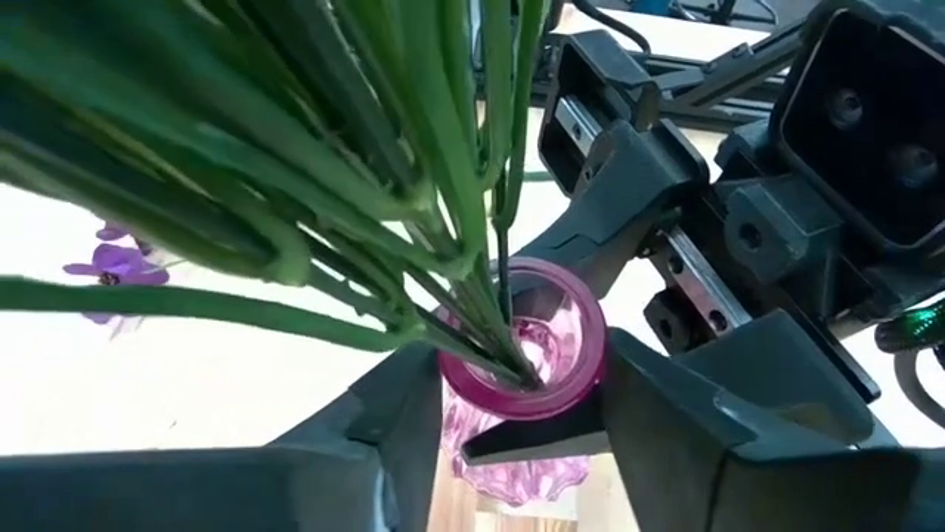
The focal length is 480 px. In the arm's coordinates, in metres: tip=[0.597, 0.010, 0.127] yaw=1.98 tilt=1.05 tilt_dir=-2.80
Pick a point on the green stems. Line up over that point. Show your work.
Green stems: pixel (473, 222)
Where the gripper would land: (472, 501)
Offset right in the picture ≈ -0.015 m
Offset up in the picture ≈ -0.001 m
Picture right, in the arm's axes = (cos(yaw), sin(yaw)) = (cos(1.98), sin(1.98)) = (-0.398, 0.917)
Picture up, in the arm's axes = (-sin(yaw), cos(yaw)) = (-0.917, -0.398)
Move = offset right × picture right + offset up × picture up = -0.015 × (-0.398, 0.917) + (-0.001) × (-0.917, -0.398) = (0.007, -0.013) m
New position = tip + move = (0.597, 0.010) + (0.007, -0.013) = (0.604, -0.003) m
Distance to move = √(0.007² + (-0.013)²) = 0.015 m
Lined up to begin with (within 0.02 m)? 0.015 < 0.02, so yes
